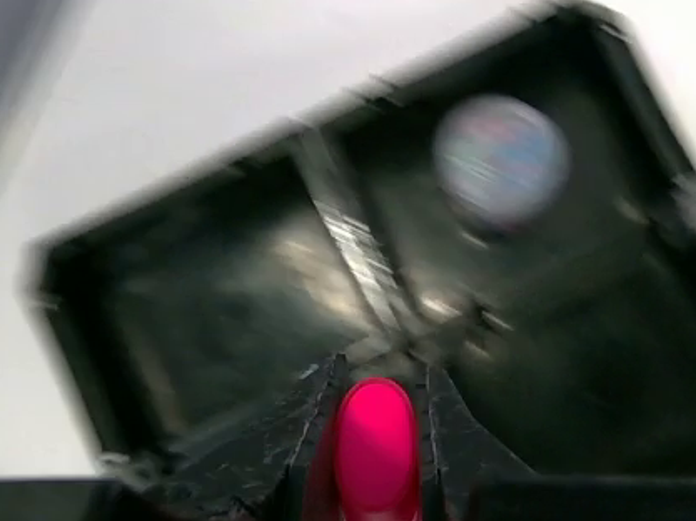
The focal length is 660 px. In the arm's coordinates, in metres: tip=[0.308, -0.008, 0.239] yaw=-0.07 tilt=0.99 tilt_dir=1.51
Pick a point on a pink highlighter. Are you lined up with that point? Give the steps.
Pink highlighter: pixel (378, 456)
Where the gripper would land if lowered vertically: (406, 376)
Error right in the picture ≈ 0.002 m
Error up in the picture ≈ -0.013 m
Picture right, in the arm's axes = (cos(yaw), sin(yaw)) = (cos(-0.07), sin(-0.07)) = (0.998, -0.070)
Picture up, in the arm's axes = (-sin(yaw), cos(yaw)) = (0.070, 0.998)
Move = error right × picture right + error up × picture up = 0.002 × (0.998, -0.070) + (-0.013) × (0.070, 0.998) = (0.001, -0.013) m
Goal = tip + move = (0.308, -0.008) + (0.001, -0.013) = (0.309, -0.021) m
Length of the move = √(0.001² + (-0.013)²) = 0.013 m
Lined up (within 0.02 m)? 0.013 < 0.02, so yes
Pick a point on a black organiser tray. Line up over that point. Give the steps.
Black organiser tray: pixel (606, 338)
Where the gripper would land if lowered vertically: (406, 376)
Error right in the picture ≈ 0.114 m
Error up in the picture ≈ 0.022 m
Picture right, in the arm's axes = (cos(yaw), sin(yaw)) = (cos(-0.07), sin(-0.07)) = (0.998, -0.070)
Picture up, in the arm's axes = (-sin(yaw), cos(yaw)) = (0.070, 0.998)
Move = error right × picture right + error up × picture up = 0.114 × (0.998, -0.070) + 0.022 × (0.070, 0.998) = (0.115, 0.014) m
Goal = tip + move = (0.308, -0.008) + (0.115, 0.014) = (0.423, 0.006) m
Length of the move = √(0.115² + 0.014²) = 0.116 m
Lined up already (within 0.02 m)? 0.116 ≥ 0.02, so no
